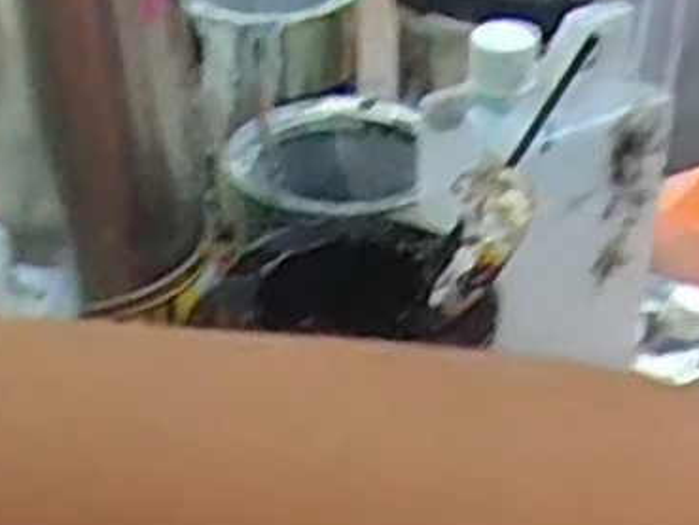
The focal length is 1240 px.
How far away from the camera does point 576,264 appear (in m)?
0.54

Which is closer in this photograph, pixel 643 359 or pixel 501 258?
pixel 501 258

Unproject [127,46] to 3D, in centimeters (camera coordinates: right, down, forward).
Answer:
(-8.0, -7.7, 45.9)

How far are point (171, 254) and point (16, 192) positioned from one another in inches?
2.95

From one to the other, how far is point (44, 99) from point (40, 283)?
0.07 m

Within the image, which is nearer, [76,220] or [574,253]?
[76,220]

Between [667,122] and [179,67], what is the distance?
20.3 cm

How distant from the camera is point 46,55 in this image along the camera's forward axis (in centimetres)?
43.7

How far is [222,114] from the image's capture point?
2.445ft

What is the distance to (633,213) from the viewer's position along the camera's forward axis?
0.54 meters

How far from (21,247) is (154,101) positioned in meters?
0.07

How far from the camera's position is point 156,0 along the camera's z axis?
45.4 cm

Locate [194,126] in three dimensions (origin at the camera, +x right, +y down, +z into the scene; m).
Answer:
(-0.092, -0.081, 0.751)

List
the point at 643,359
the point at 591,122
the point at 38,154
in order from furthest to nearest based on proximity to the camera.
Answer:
the point at 643,359, the point at 591,122, the point at 38,154

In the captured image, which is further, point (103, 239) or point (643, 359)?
point (643, 359)

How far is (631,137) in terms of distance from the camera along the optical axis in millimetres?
520

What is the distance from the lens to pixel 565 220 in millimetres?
515

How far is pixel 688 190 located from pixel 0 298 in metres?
0.47

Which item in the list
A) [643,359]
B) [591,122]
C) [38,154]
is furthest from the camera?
[643,359]

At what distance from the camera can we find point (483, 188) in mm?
468

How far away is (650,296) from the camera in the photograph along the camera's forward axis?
0.70 metres

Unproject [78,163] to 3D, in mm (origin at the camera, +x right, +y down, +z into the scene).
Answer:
(-101, -36, 468)

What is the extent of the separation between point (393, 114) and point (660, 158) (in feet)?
0.49
